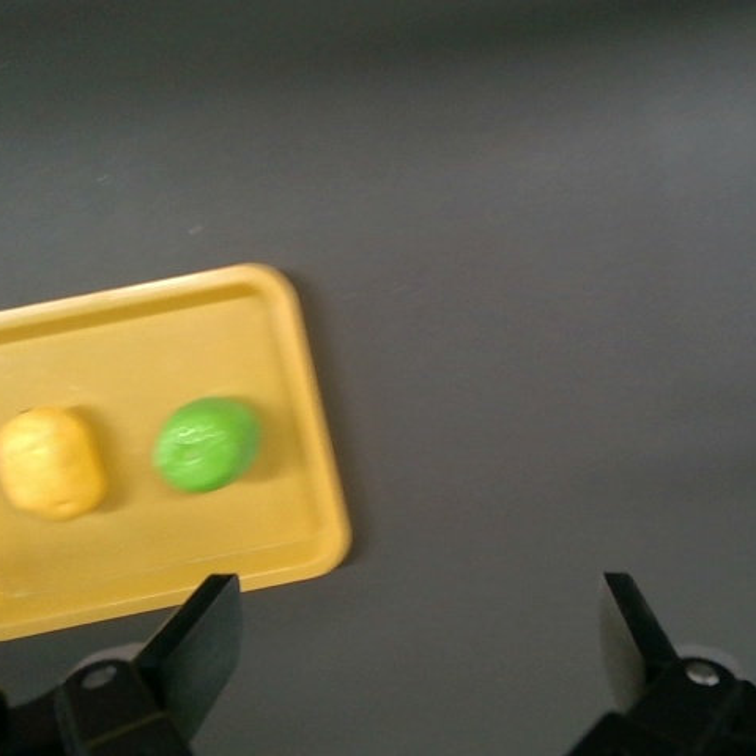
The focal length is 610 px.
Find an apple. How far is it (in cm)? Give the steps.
Pixel: (205, 444)
Endpoints: (155, 444), (259, 444)
Apparent span = 259 - 155 = 104 px
True span ≈ 7.6 cm
Distance from the camera = focal length * true span / apparent span = 610 * 7.6 / 104 = 44.6 cm
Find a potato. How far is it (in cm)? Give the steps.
Pixel: (49, 460)
Endpoints: (34, 410), (65, 518)
Apparent span = sqrt((65 - 34)^2 + (518 - 410)^2) = 112 px
True span ≈ 8.9 cm
Distance from the camera = focal length * true span / apparent span = 610 * 8.9 / 112 = 48.5 cm
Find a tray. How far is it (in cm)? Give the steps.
Pixel: (147, 569)
Endpoints: (91, 295), (154, 608)
Apparent span = sqrt((154 - 91)^2 + (608 - 295)^2) = 319 px
True span ≈ 26.5 cm
Distance from the camera = focal length * true span / apparent span = 610 * 26.5 / 319 = 50.7 cm
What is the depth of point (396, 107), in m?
0.488
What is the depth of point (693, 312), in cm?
53.1
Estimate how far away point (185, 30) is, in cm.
46.9
